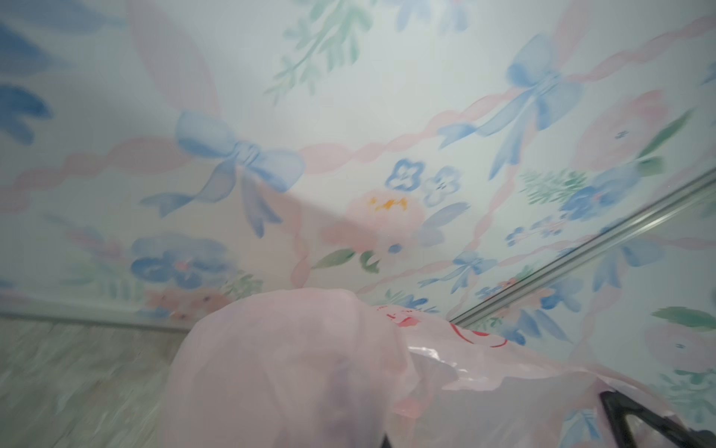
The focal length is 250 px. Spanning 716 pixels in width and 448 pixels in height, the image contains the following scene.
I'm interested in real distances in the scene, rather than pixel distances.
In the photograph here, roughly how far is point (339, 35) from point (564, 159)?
42.9 cm

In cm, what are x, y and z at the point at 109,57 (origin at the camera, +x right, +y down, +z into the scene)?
(-21.2, -14.1, 21.9)

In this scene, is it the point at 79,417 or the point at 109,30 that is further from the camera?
the point at 79,417

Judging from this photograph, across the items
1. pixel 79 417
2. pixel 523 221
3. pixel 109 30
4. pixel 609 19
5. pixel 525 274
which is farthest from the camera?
pixel 525 274

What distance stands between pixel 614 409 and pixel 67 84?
512 mm

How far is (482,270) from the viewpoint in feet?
2.14

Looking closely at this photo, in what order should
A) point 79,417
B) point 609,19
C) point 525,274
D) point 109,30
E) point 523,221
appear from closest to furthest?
point 109,30 → point 609,19 → point 79,417 → point 523,221 → point 525,274

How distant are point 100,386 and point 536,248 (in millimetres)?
895

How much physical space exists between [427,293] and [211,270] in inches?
20.58

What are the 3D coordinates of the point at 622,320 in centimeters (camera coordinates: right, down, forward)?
(62.8, 19.4, 58.0)

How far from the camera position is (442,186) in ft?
1.37

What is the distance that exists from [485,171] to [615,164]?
0.28 m

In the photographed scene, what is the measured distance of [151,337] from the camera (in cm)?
44.1

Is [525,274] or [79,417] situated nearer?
[79,417]

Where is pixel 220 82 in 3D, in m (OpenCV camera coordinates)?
(-0.132, -0.138, 0.250)

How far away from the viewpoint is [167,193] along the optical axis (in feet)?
1.05

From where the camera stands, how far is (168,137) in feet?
0.90

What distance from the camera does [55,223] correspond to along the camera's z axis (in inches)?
12.28

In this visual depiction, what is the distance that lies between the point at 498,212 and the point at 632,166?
0.26m

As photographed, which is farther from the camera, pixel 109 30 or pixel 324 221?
pixel 324 221

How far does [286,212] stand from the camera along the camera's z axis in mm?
384

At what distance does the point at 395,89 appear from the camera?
0.29m

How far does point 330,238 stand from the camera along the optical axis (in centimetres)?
44.7
